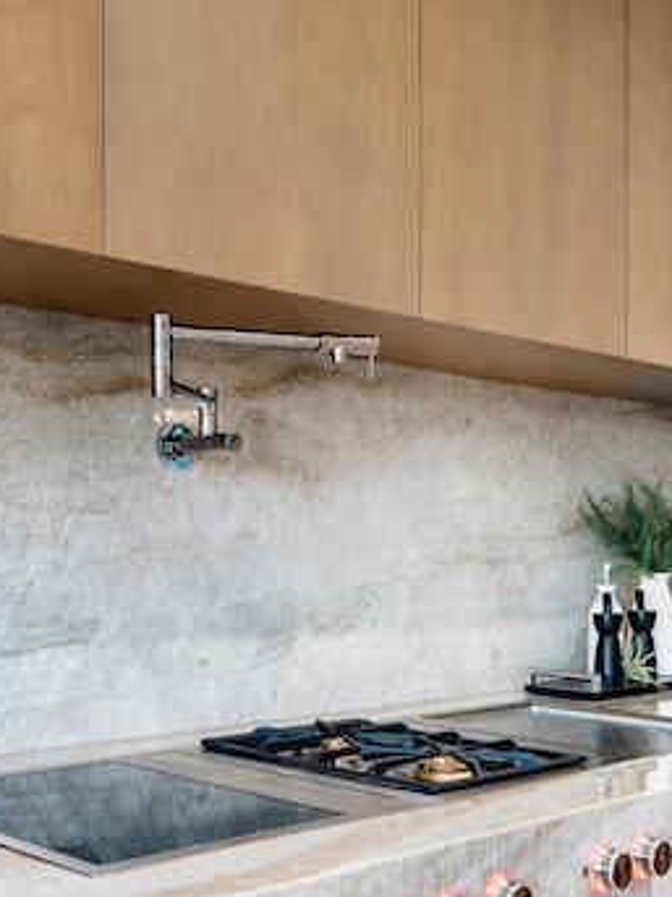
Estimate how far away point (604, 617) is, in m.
2.362
